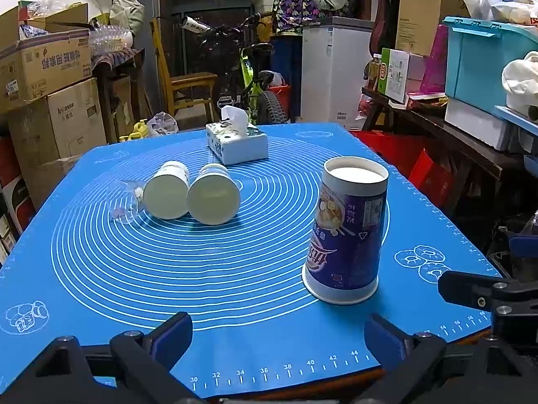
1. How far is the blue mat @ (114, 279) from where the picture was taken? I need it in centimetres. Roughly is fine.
About 31 centimetres.
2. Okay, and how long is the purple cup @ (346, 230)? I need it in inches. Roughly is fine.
About 5 inches.
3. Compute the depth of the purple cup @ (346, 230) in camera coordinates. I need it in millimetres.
About 249 millimetres.
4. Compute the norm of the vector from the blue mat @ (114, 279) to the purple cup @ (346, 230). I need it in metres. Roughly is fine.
About 0.25 metres.
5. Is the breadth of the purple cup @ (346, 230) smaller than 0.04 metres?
No.
